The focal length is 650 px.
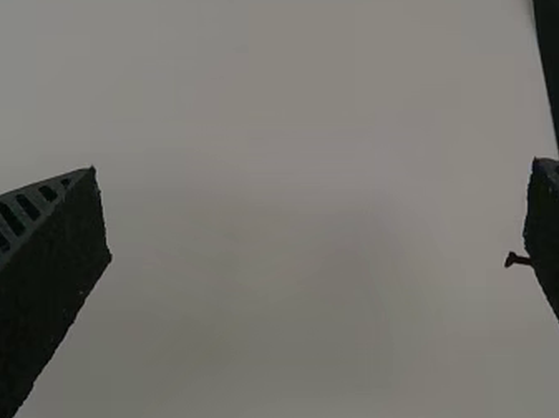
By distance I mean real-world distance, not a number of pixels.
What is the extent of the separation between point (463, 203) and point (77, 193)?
242 millimetres

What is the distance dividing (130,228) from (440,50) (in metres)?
0.21

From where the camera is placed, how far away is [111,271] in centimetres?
31.8

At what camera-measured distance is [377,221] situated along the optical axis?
0.32 metres

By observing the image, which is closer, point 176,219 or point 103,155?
point 176,219

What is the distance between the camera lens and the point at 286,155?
34.8cm

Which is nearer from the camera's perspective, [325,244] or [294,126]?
[325,244]

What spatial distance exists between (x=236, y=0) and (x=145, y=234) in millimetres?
181

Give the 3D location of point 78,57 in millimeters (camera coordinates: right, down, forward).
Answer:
(-120, -92, 407)

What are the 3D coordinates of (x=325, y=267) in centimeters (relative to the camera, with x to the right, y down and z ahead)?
(2.2, 2.7, 30.7)

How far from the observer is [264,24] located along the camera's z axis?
410 millimetres

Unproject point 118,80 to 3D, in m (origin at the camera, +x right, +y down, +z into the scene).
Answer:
(-0.093, -0.076, 0.392)

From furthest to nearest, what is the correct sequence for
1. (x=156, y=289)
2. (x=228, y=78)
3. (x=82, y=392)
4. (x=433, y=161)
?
(x=228, y=78), (x=433, y=161), (x=156, y=289), (x=82, y=392)

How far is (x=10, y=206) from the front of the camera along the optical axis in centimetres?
10.6

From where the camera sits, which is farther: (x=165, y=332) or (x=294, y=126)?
(x=294, y=126)

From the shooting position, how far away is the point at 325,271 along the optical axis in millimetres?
306

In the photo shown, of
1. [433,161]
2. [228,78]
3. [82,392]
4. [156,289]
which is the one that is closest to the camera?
[82,392]

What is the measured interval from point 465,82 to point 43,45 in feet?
0.84

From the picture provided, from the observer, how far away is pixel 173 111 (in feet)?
1.23

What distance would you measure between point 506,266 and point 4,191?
0.843 feet

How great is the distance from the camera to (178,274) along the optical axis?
0.31 m

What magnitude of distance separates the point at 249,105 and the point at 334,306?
0.13 meters

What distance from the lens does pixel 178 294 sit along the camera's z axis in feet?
1.01
